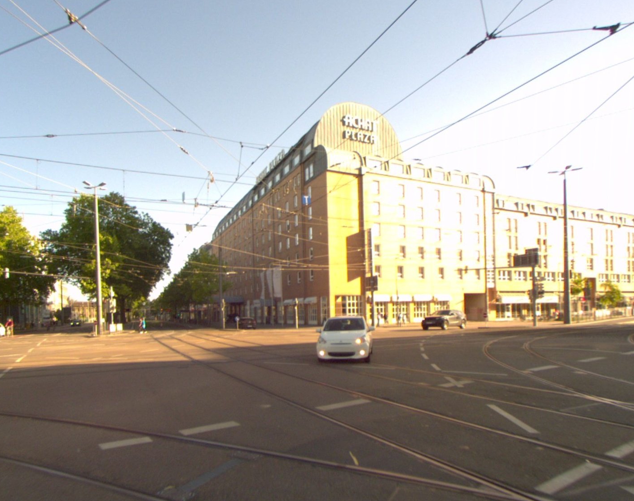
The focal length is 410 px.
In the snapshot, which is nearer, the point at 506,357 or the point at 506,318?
the point at 506,357

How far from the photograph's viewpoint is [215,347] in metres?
19.9

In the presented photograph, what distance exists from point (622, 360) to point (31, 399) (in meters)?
17.2

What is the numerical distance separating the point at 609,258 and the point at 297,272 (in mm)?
64317

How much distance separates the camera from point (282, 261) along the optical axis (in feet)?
214

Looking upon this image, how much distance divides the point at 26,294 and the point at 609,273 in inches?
4336

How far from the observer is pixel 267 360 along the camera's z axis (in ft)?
46.7

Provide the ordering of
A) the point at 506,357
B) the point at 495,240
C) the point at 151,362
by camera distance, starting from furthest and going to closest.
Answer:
the point at 495,240, the point at 506,357, the point at 151,362

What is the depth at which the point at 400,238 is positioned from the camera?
59027 mm

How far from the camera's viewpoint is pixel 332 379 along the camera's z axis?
9817mm

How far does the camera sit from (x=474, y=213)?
6815cm

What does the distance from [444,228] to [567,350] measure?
4674 cm

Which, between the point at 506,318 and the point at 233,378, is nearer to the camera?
the point at 233,378

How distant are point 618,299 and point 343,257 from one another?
1980 inches

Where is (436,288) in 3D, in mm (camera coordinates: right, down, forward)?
(16479, 5825, 61426)

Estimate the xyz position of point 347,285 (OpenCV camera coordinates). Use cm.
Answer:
(349, 460, 5290)

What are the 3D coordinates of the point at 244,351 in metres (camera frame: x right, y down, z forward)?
(-3.29, 4.52, 17.62)

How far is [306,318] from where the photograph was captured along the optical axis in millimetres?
56614

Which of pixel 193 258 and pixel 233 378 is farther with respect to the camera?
pixel 193 258

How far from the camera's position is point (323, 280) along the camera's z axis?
5263 cm

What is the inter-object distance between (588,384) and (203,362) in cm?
1089

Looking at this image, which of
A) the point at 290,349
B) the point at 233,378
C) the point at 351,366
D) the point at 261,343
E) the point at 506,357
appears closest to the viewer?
the point at 233,378

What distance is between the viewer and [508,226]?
7223 cm
